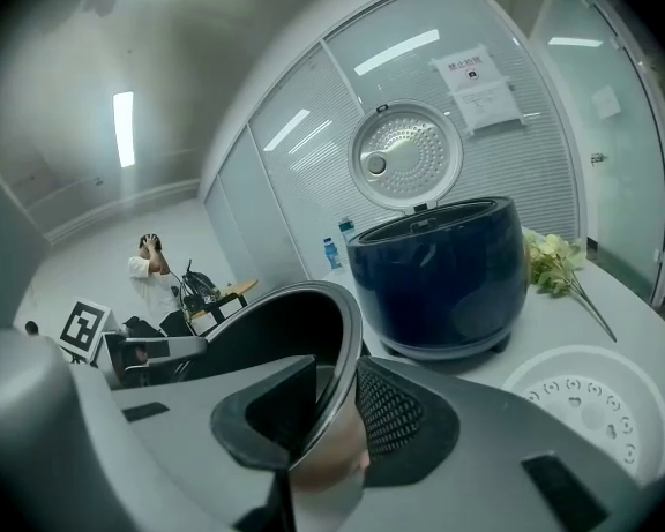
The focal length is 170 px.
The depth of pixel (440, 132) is 11.6 in.
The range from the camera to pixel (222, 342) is 8.0 in.
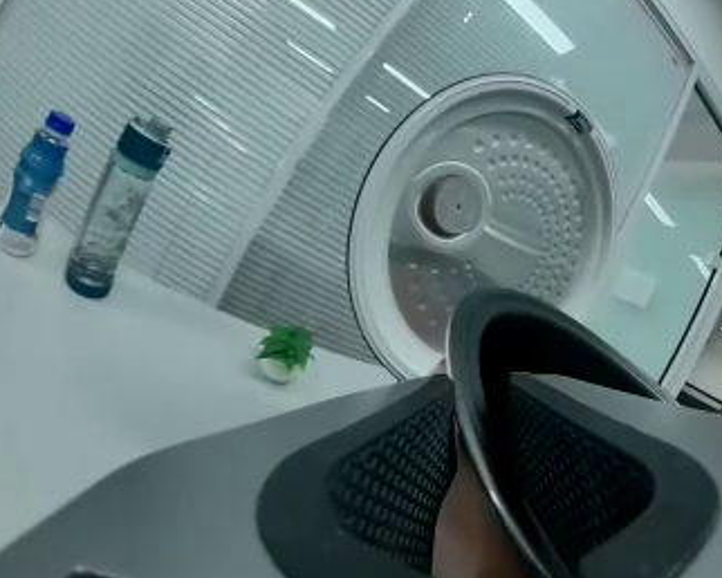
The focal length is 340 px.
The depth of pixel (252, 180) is 33.2 in.
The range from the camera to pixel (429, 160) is 8.1 in.
